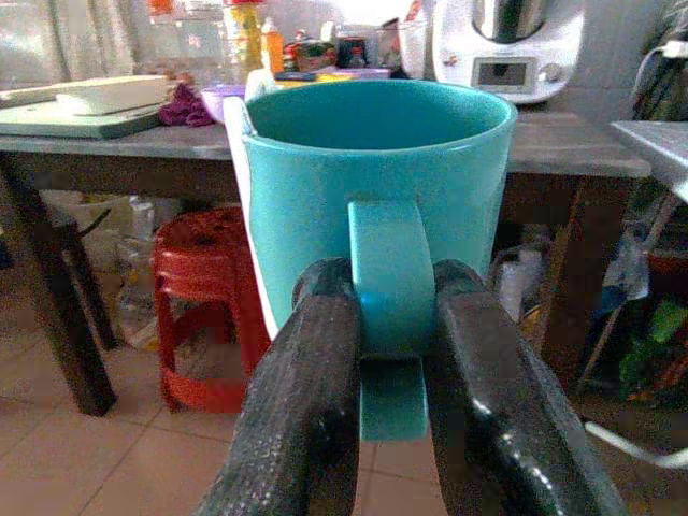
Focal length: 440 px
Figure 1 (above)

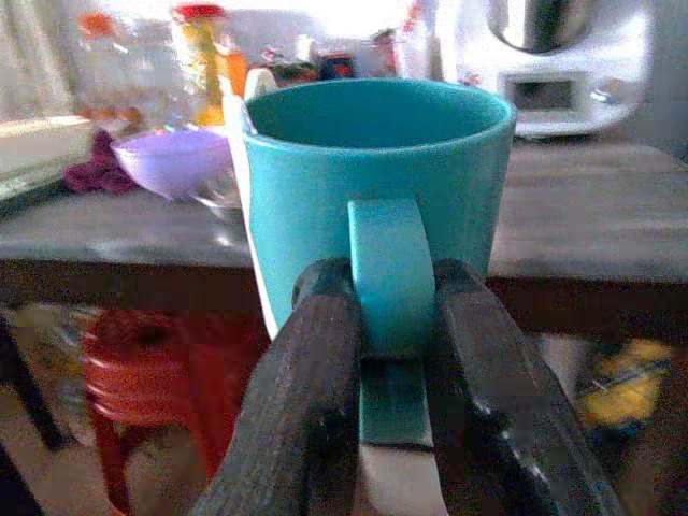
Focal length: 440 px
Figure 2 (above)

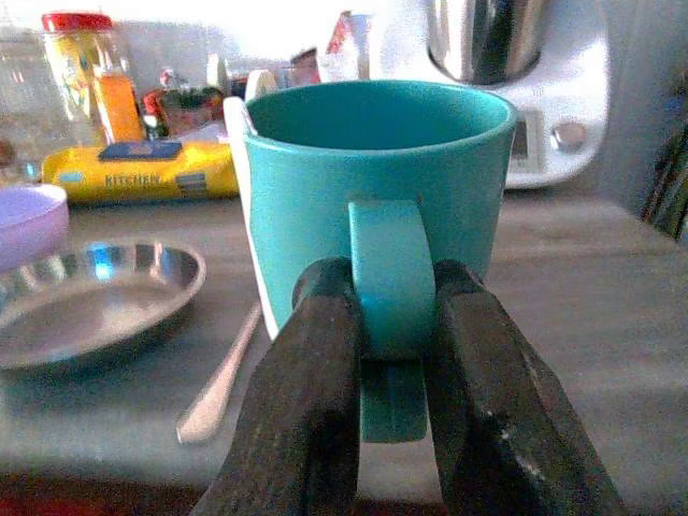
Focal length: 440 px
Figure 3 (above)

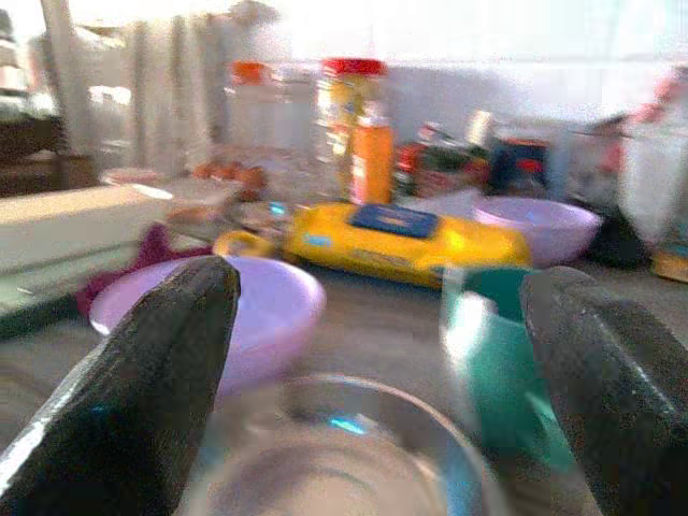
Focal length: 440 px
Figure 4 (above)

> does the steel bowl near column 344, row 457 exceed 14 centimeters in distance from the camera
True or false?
true
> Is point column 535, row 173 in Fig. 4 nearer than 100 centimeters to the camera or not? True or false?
true
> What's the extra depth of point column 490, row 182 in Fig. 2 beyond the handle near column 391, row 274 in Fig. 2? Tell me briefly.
I'd say 3.0 centimeters.
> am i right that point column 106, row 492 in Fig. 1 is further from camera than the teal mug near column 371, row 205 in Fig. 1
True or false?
true
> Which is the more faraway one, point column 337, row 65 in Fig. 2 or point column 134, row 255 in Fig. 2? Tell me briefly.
That's point column 337, row 65 in Fig. 2.
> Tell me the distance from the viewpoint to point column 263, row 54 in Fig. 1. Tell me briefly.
Roughly 103.7 centimeters from the viewpoint.
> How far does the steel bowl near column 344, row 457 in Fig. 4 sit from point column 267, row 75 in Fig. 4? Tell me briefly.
78.9 centimeters
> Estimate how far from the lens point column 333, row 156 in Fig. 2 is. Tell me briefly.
Roughly 8.8 centimeters from the viewpoint.
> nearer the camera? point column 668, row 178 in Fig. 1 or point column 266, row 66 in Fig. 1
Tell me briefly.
Point column 668, row 178 in Fig. 1, it seems.
